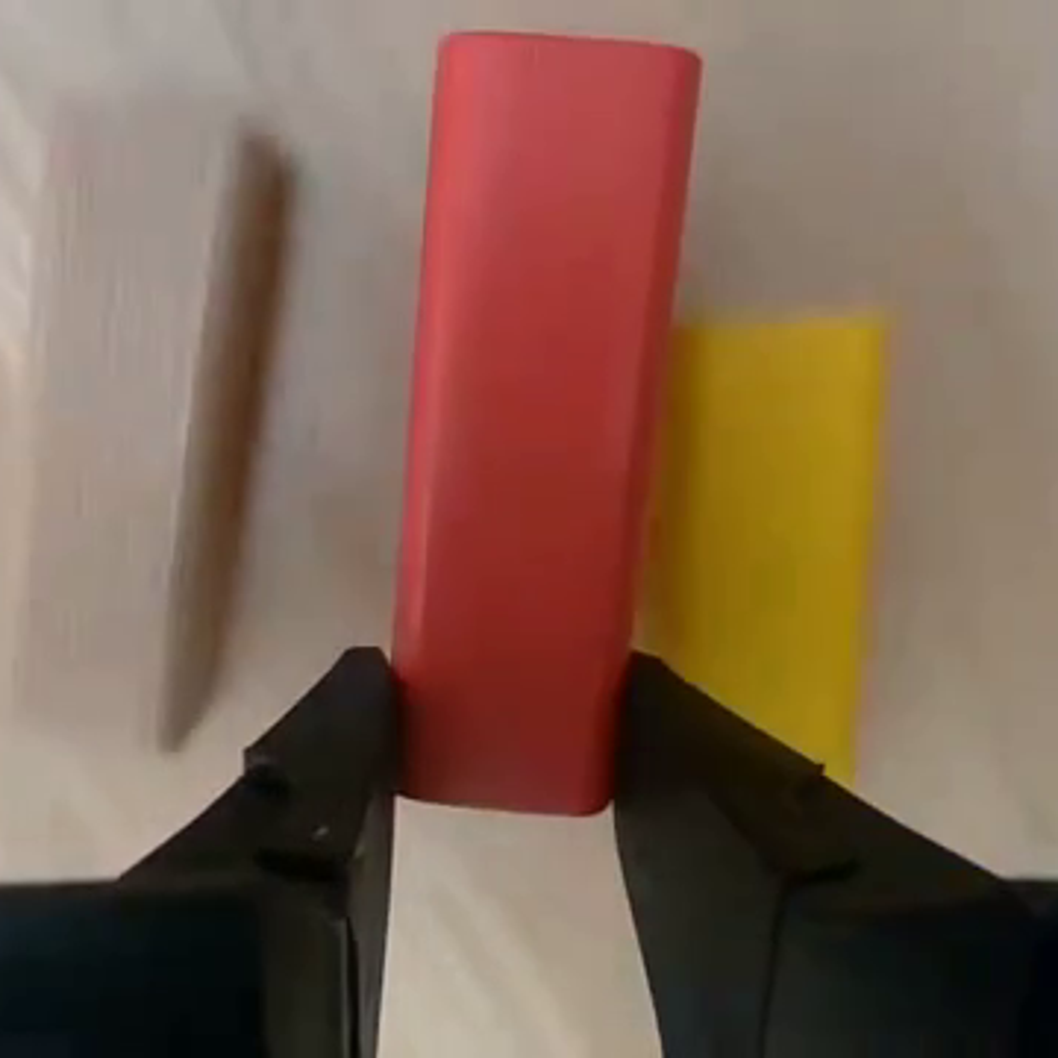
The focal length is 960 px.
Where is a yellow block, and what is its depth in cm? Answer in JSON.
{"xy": [765, 504], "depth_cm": 10.8}
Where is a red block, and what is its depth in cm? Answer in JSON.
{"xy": [548, 383], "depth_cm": 8.9}
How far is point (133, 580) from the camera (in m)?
0.136
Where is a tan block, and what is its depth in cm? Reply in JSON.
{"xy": [121, 442], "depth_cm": 13.2}
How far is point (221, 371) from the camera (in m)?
0.130
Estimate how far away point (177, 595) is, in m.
0.136
